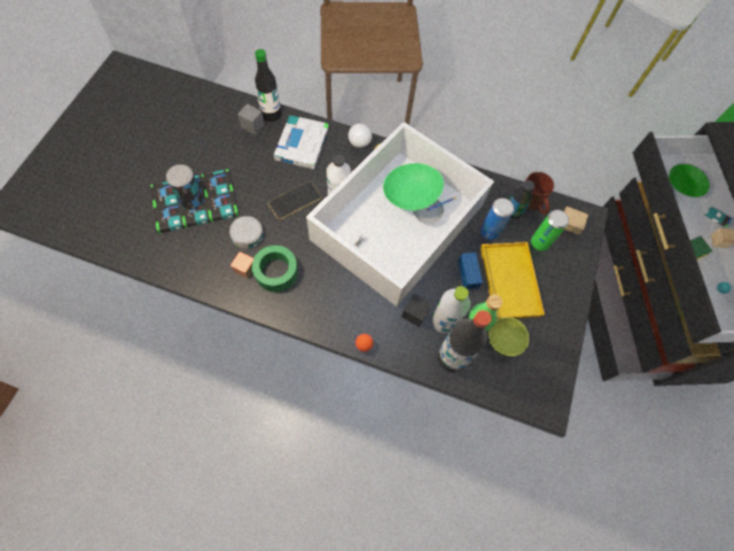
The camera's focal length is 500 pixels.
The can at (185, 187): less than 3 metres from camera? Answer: Yep
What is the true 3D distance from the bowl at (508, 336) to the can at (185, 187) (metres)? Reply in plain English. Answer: Somewhere around 0.90 metres.
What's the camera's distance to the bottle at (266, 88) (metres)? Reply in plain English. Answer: Roughly 1.40 metres.
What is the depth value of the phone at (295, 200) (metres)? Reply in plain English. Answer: Close to 1.41 metres.
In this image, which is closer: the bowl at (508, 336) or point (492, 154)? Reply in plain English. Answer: The bowl at (508, 336) is closest.
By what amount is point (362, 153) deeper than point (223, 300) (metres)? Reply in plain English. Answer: About 0.21 metres further away.
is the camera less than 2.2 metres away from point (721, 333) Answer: Yep
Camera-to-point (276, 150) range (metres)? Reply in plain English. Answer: It's about 1.46 metres away.
